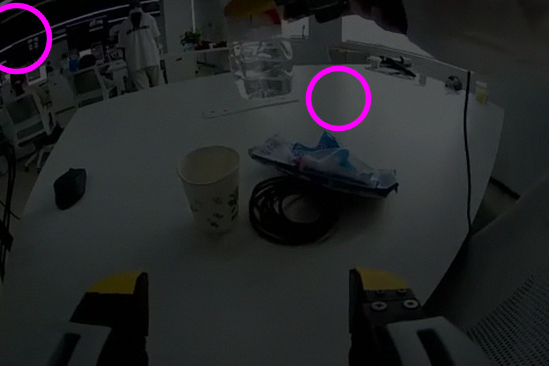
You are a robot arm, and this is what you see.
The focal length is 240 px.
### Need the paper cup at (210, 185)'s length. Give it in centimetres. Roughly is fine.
10

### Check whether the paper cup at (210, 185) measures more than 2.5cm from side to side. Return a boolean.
True

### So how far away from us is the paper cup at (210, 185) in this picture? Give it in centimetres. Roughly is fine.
22

